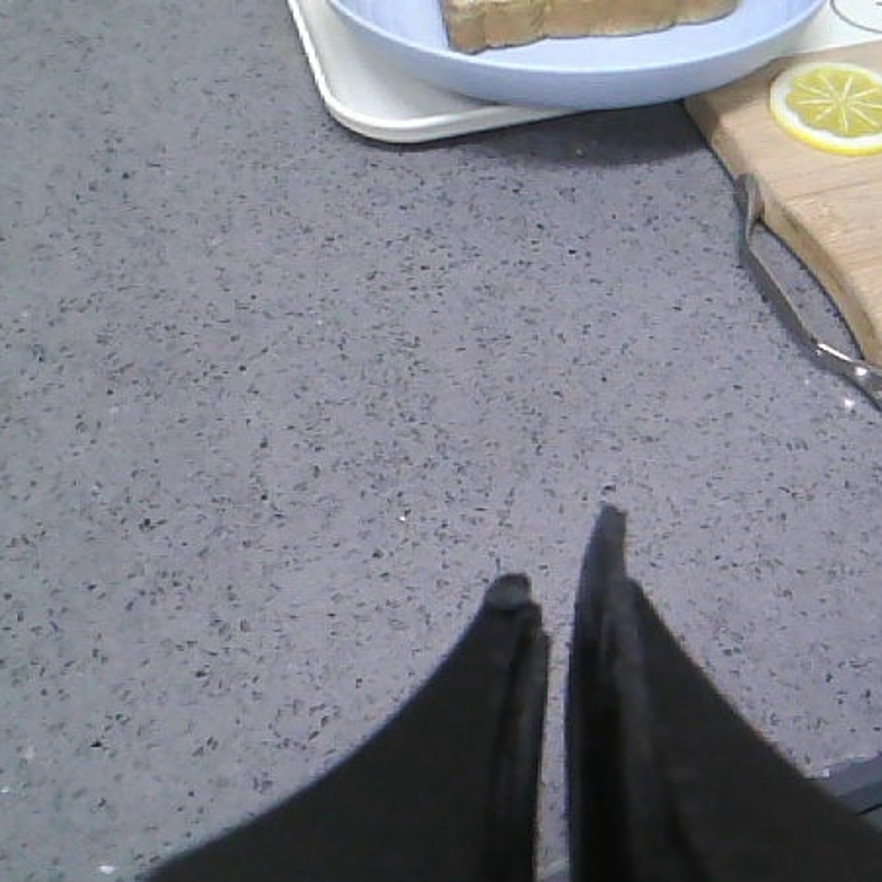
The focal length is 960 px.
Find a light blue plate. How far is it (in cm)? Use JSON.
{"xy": [673, 63], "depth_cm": 35.7}
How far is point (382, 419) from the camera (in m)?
0.310
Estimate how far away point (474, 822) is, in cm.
6.5
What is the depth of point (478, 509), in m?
0.291
